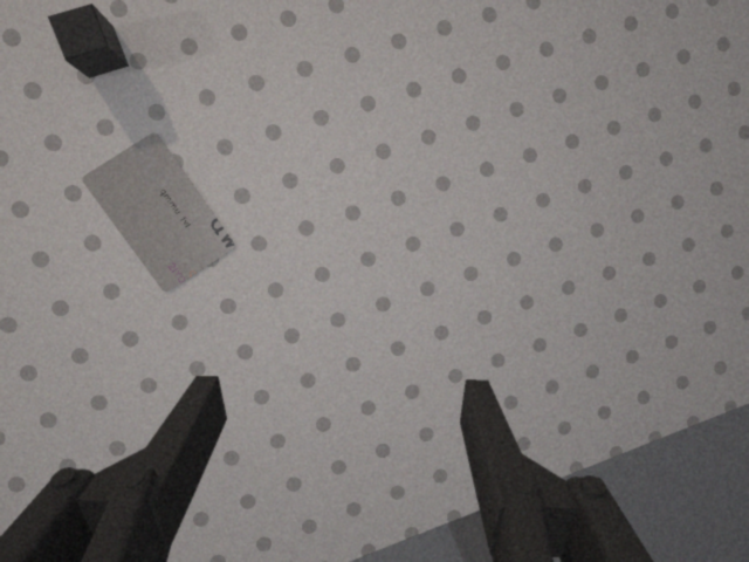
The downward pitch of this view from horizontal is 83°.
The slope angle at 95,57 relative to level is 89°.
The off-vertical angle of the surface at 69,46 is 90°.
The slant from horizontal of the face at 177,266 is 0°.
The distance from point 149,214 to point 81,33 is 10.2 cm.
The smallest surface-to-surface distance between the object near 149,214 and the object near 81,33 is 4.1 cm.
